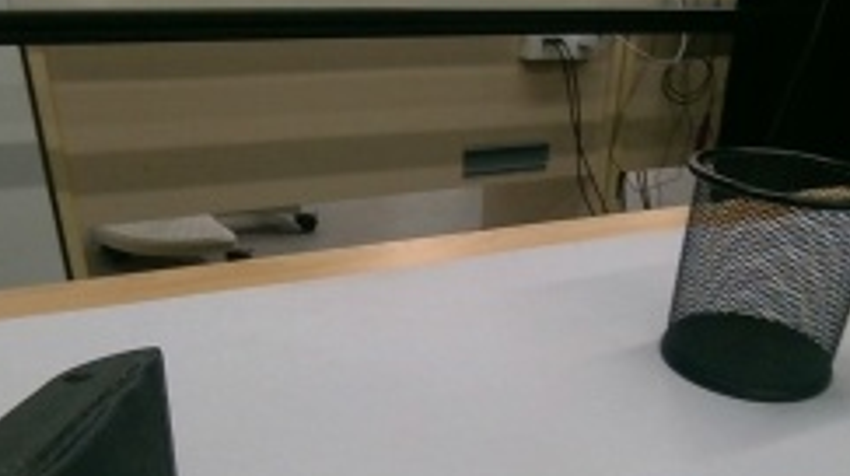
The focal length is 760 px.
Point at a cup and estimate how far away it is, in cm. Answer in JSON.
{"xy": [785, 204], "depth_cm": 30.9}
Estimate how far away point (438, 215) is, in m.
2.419
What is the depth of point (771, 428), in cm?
33.1
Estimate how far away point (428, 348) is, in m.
0.389
